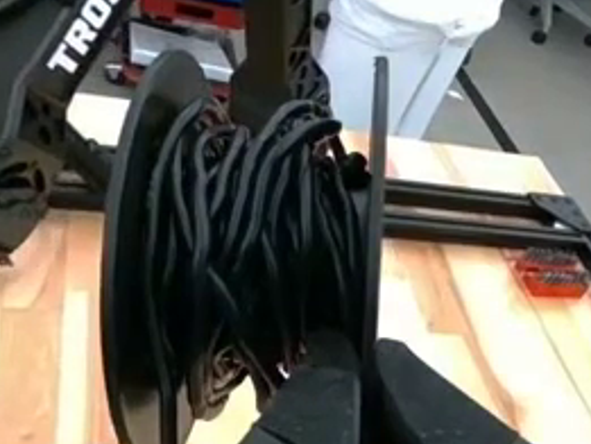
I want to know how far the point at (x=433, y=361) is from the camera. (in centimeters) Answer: 62 centimeters
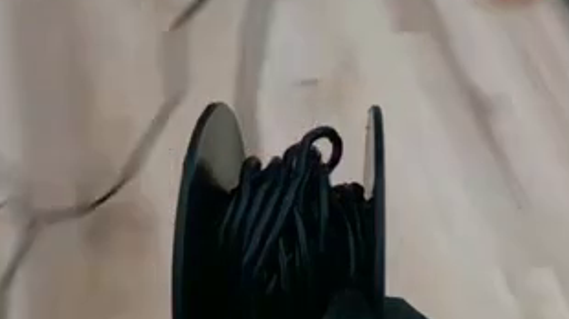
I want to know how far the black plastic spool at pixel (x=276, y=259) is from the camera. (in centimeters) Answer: 12 centimeters
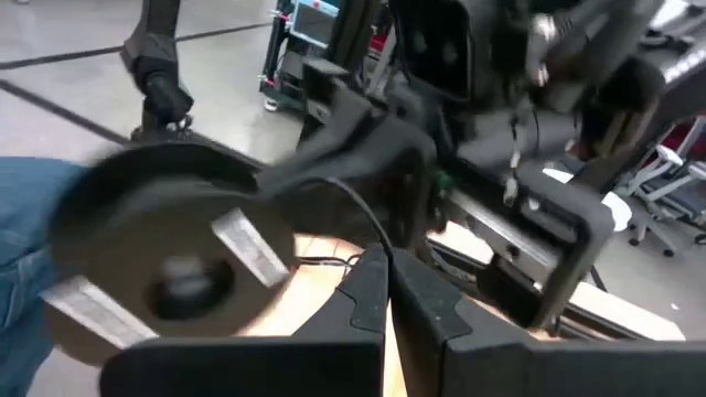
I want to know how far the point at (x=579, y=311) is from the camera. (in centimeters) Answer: 59 centimeters
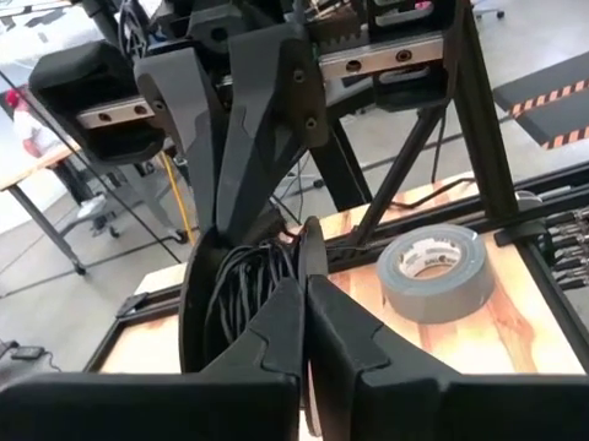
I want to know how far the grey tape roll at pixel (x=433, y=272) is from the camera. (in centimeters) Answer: 51 centimeters
